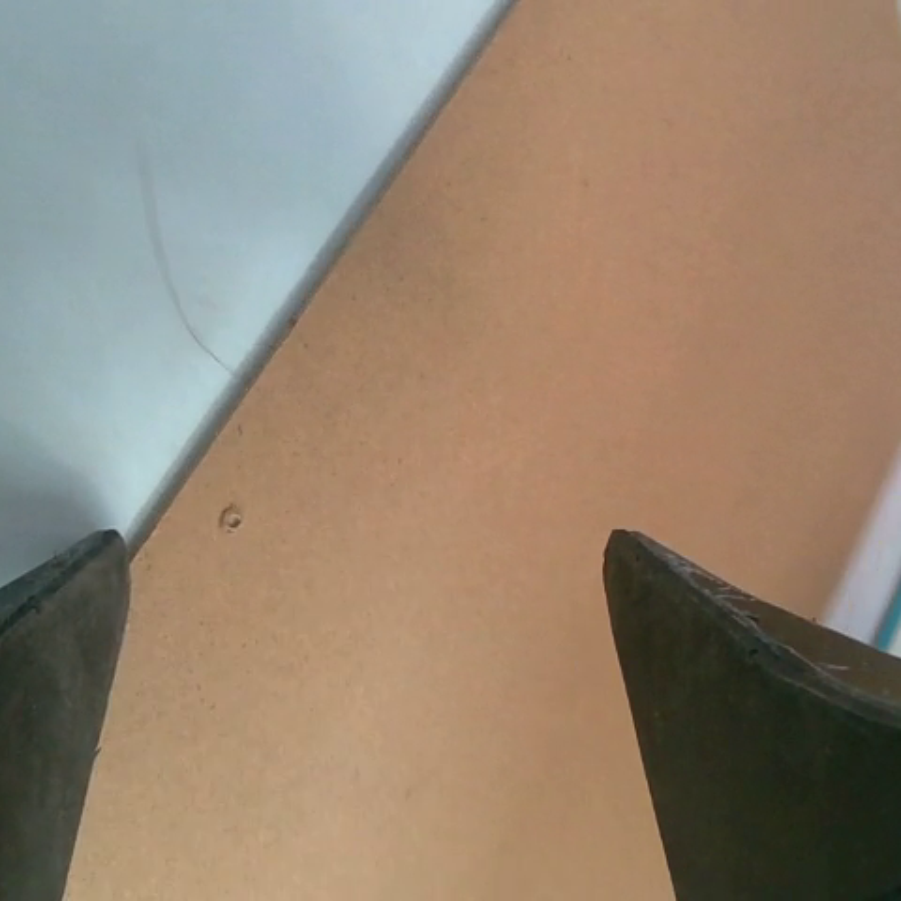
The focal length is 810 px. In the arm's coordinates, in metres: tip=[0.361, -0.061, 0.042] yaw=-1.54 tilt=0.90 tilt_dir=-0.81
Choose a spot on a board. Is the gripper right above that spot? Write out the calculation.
Board: at (564, 378)
Where the gripper would land: (285, 506)
Gap right in the image: about 0.095 m
Gap up in the image: about 0.011 m
Image right, in the arm's axes = (cos(yaw), sin(yaw)) = (cos(-1.54), sin(-1.54)) = (0.031, -1.000)
Image up, in the arm's axes = (-sin(yaw), cos(yaw)) = (1.000, 0.031)
Move = gap right * image right + gap up * image up = 0.095 * (0.031, -1.000) + 0.011 * (1.000, 0.031) = (0.014, -0.095) m
Target = tip + move = (0.361, -0.061) + (0.014, -0.095) = (0.375, -0.156) m
Distance to move = sqrt(0.014^2 + (-0.095)^2) = 0.096 m
Lined up (within 0.02 m)? 0.096 >= 0.02, so no
